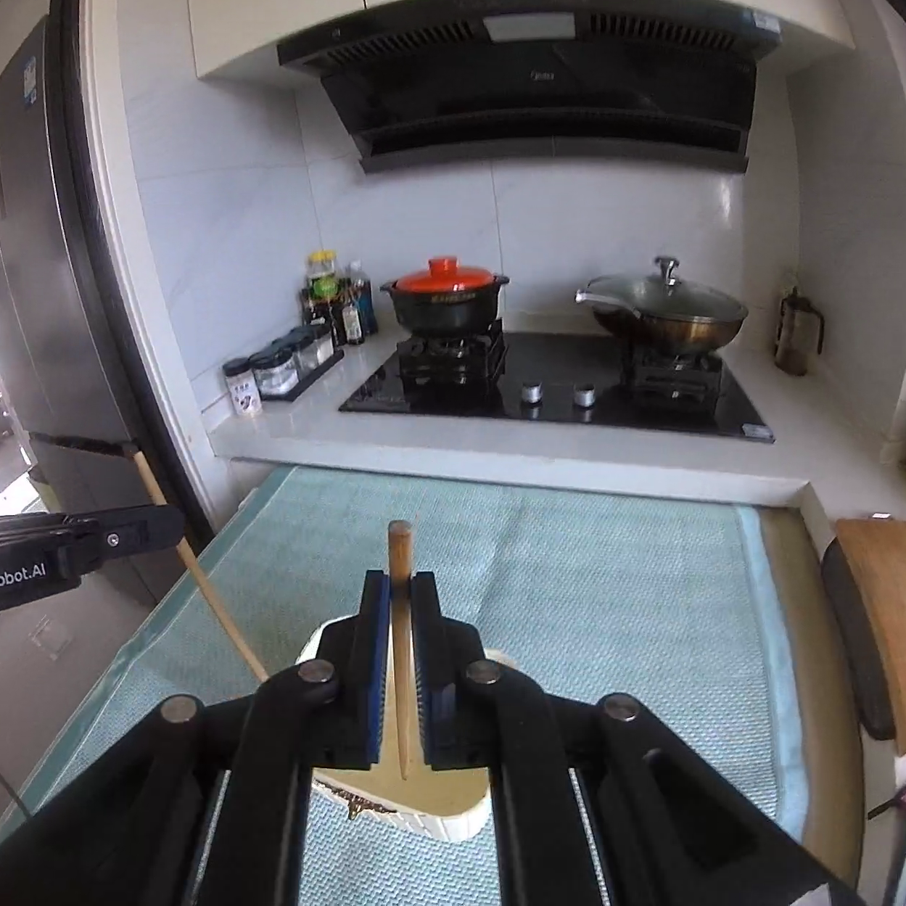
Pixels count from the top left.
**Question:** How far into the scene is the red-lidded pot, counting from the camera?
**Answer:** The camera is 76 centimetres from the red-lidded pot.

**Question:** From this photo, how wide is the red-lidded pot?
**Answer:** Just about 21 centimetres.

